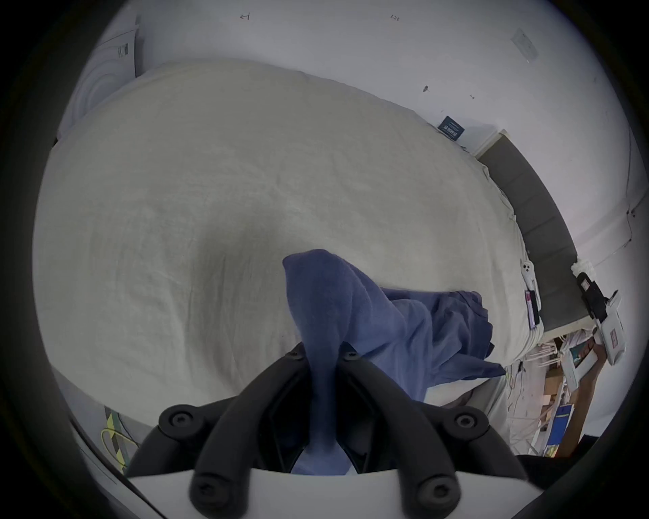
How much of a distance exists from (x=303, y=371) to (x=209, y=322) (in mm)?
145

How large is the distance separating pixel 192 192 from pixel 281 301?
19.4 centimetres

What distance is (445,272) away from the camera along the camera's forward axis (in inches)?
12.92

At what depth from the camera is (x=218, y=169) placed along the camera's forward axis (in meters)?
0.240

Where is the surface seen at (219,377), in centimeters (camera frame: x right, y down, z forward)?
(-10.9, 12.2, 15.4)

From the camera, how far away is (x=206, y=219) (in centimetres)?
21.0

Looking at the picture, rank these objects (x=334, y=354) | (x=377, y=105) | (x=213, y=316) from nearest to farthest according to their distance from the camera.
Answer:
(x=334, y=354)
(x=213, y=316)
(x=377, y=105)

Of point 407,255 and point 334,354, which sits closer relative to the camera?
point 334,354

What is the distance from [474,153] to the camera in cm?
94.3

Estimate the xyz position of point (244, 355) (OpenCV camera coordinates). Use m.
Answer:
(-0.084, 0.100, 0.173)

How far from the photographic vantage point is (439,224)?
37.8 cm

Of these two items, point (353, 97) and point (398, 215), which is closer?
point (398, 215)

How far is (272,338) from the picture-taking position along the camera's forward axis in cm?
19.0

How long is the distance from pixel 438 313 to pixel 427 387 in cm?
11.8

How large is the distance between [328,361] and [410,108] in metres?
1.254

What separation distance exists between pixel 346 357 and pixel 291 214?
0.206m

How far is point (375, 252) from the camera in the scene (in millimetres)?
281

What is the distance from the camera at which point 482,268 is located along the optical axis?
0.395 m

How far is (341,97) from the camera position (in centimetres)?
51.5

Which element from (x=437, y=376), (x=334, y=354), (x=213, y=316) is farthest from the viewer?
(x=437, y=376)

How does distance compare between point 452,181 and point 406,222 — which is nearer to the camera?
point 406,222

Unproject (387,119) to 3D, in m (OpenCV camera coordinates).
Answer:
(0.221, -0.500, 0.541)

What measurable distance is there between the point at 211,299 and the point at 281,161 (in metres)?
0.235
